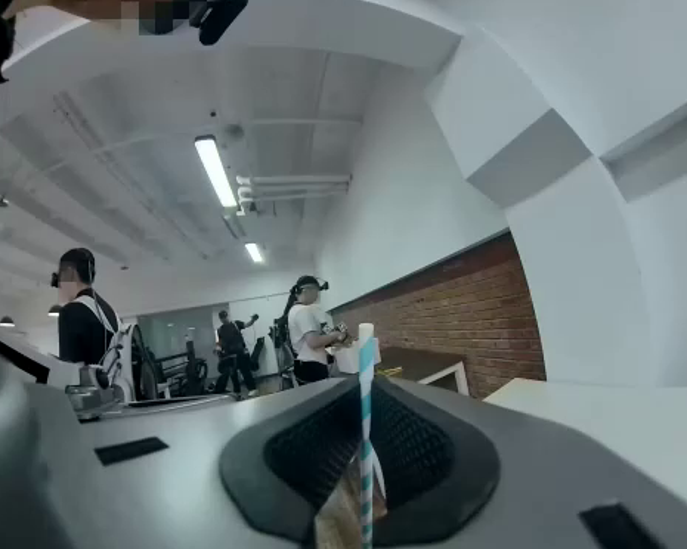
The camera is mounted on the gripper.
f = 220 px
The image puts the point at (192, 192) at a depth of 3.02m.
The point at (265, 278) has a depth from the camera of 5.58m.
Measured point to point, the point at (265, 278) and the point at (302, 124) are 4.11m apart.
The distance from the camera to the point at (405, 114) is 1.31m.
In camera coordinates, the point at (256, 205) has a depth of 2.84m.
